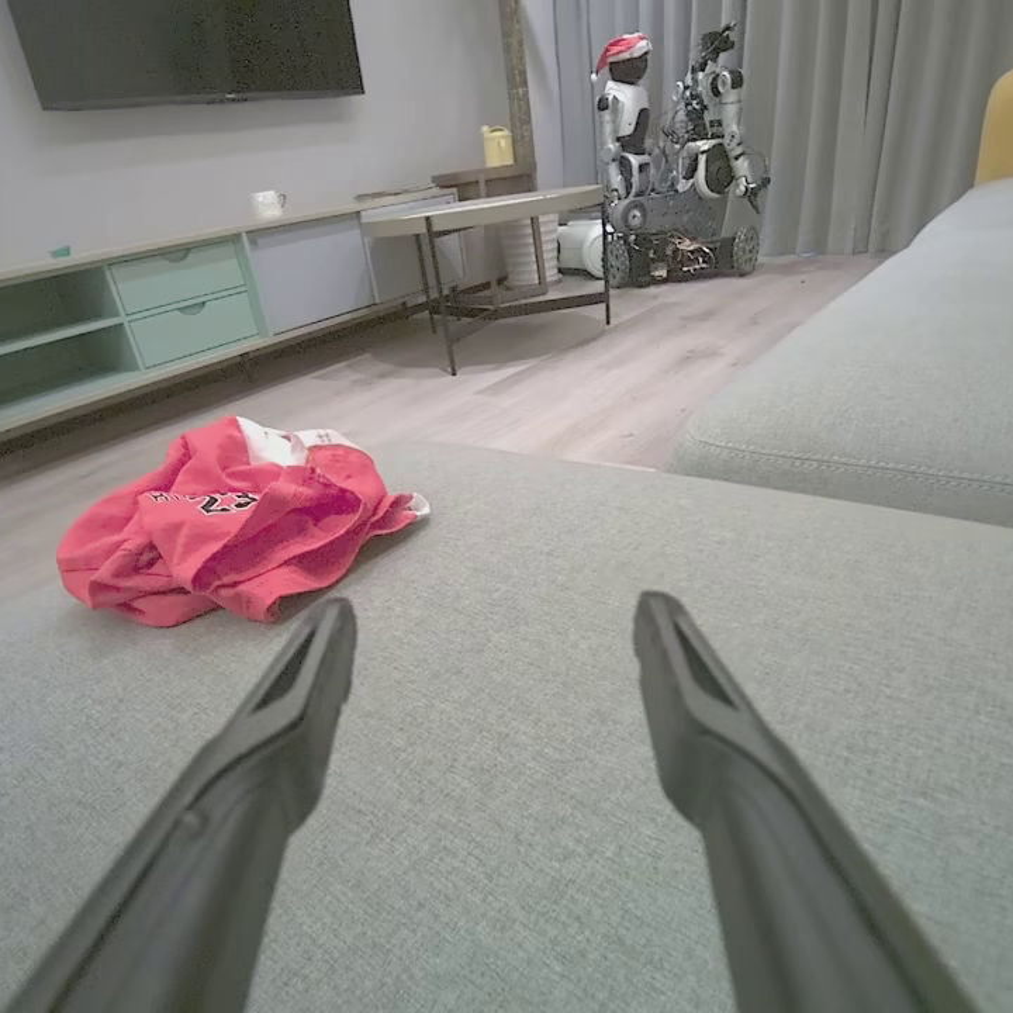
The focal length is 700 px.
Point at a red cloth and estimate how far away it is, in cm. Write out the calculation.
Pixel: (242, 525)
Edge pixels: (123, 611), (344, 442)
Span in pixels = √((344 − 123)² + (611 − 442)²) = 278 px
Actual span ≈ 14.8 cm
Depth = focal length × actual span ÷ span in pixels = 700 × 14.8 ÷ 278 = 37.3 cm
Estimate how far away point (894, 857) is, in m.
0.183
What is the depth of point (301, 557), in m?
0.354
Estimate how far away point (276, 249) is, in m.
2.228
